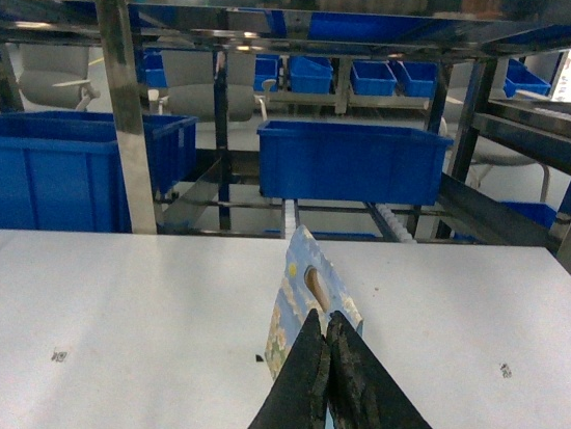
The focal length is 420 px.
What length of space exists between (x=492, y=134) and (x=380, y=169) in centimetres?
34.6

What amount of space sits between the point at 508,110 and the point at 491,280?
0.694 m

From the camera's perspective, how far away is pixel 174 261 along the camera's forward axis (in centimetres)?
57.2

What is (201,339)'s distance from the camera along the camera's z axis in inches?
17.68

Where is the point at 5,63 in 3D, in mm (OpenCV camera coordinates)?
(-812, -437, 1201)

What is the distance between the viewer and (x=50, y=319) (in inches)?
18.39

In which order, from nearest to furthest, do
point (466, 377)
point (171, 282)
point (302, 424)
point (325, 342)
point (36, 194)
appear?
1. point (302, 424)
2. point (325, 342)
3. point (466, 377)
4. point (171, 282)
5. point (36, 194)

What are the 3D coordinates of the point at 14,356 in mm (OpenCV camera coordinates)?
(-279, 147, 418)

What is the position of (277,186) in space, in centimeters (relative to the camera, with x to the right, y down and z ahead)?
(-2.1, -7.0, 104.1)

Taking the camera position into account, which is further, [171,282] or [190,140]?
[190,140]

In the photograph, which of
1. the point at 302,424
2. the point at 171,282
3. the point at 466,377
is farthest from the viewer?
the point at 171,282

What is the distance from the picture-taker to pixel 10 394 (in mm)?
381

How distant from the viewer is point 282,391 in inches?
2.80

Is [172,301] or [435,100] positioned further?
[435,100]

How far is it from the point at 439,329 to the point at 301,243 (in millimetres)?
234

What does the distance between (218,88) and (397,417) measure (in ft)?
4.035

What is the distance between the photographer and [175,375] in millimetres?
406

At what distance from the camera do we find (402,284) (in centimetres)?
54.8

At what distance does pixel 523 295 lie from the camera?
542 millimetres

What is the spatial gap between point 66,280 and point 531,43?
89.6 cm

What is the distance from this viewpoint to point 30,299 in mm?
494

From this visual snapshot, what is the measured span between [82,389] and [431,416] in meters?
0.332

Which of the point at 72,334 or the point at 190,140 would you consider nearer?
the point at 72,334
